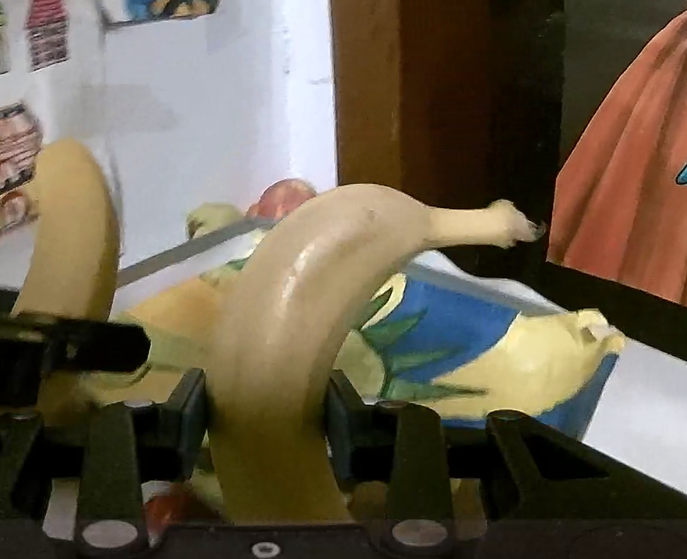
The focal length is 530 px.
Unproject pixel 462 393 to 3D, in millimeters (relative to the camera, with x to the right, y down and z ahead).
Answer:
(76, 72, 324)

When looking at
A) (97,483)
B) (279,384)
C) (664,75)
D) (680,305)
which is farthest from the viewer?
(680,305)

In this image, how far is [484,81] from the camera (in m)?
0.594

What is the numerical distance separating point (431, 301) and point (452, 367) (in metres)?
0.068

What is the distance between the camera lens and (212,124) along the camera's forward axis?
19.09 inches

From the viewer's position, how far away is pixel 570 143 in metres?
0.585

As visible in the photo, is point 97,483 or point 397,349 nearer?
point 97,483

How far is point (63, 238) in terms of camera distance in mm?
175

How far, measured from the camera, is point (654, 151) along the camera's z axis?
0.521m

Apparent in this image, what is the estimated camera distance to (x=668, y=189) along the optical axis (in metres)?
0.526

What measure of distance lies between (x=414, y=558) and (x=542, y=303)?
338 millimetres

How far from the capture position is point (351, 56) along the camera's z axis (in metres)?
0.479

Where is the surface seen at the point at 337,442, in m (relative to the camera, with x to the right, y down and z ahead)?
(-0.001, 0.035, 0.110)

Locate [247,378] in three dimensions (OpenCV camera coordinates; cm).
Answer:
(-2.2, 2.3, 11.9)

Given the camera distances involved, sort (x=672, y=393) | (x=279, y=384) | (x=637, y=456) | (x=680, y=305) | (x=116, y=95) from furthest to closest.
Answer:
(x=680, y=305) > (x=116, y=95) > (x=672, y=393) > (x=637, y=456) > (x=279, y=384)

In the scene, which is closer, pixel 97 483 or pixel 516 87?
pixel 97 483

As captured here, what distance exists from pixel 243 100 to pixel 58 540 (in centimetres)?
50.9

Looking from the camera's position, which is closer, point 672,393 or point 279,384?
point 279,384

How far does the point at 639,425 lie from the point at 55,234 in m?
0.337

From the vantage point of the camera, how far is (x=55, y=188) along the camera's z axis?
0.187 meters

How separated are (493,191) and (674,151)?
0.254m

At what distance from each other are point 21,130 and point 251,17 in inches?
10.09

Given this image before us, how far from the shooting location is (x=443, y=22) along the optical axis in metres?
0.494
